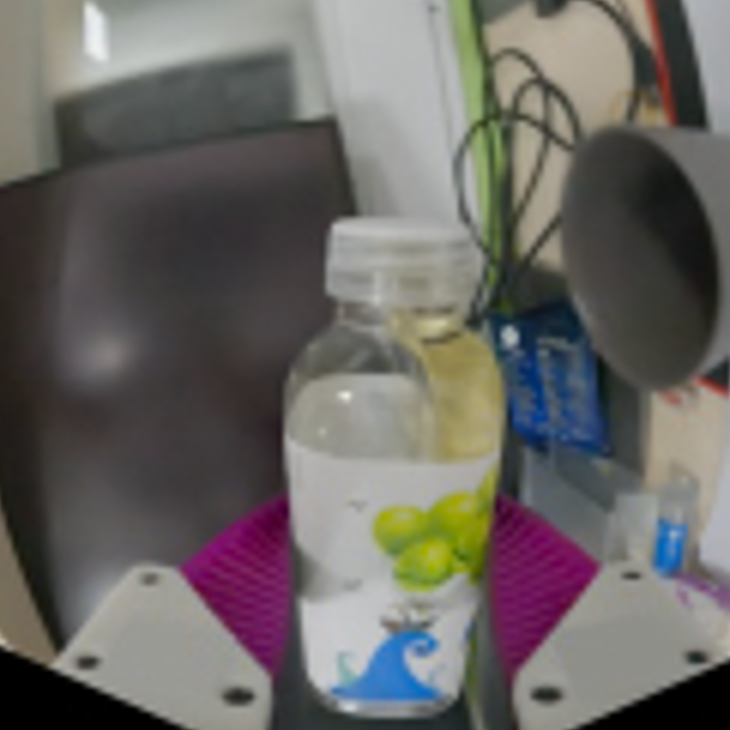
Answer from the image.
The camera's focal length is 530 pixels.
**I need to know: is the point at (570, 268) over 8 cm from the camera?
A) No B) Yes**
B) Yes

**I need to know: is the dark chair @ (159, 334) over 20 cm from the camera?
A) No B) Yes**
B) Yes

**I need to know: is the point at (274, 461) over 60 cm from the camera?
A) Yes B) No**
B) No

